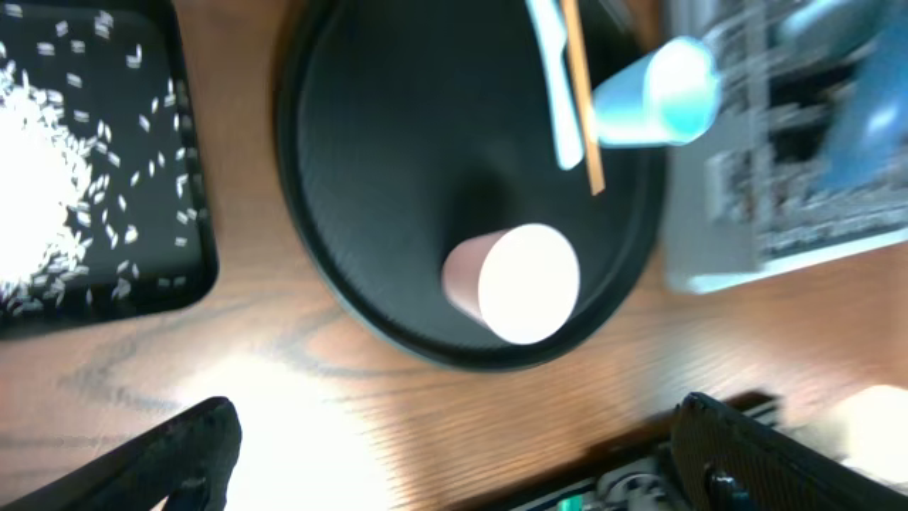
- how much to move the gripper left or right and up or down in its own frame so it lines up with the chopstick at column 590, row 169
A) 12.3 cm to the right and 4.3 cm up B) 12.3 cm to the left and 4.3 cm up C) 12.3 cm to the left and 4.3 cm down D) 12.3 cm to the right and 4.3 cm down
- D
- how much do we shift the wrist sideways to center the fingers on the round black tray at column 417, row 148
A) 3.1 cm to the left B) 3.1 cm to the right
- A
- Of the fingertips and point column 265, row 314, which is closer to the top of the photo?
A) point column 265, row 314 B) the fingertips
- A
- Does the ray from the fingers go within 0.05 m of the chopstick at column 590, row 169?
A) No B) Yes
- A
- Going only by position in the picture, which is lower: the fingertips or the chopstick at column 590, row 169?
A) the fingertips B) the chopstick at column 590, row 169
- A
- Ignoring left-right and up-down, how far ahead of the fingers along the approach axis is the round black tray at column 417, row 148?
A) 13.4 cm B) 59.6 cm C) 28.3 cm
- C
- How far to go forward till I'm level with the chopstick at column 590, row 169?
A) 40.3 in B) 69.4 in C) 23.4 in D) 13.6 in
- D
